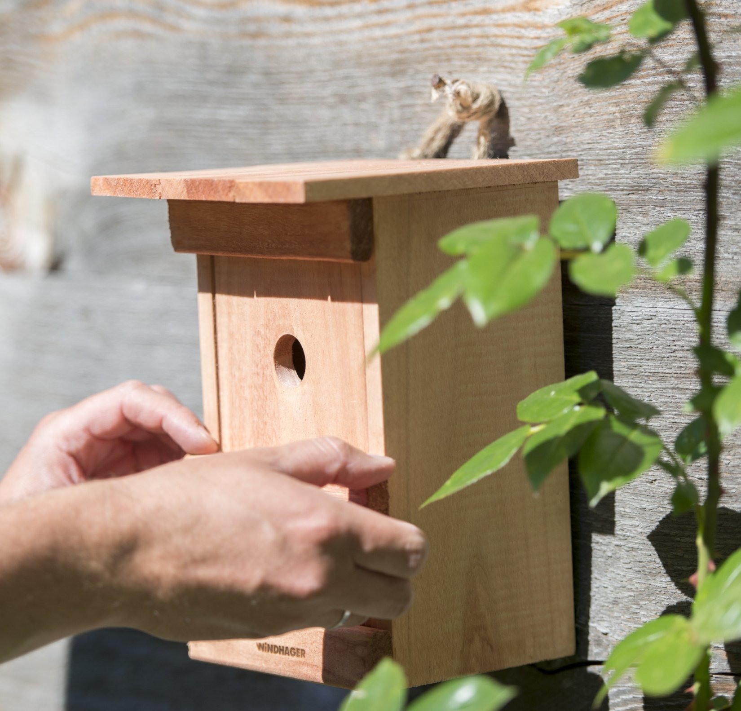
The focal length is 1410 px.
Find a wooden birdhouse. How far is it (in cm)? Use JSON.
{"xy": [392, 404], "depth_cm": 64.3}
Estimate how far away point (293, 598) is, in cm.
57.4
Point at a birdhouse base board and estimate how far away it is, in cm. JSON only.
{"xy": [304, 653], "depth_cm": 67.8}
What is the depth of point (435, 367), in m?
0.66
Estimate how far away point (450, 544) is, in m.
0.67
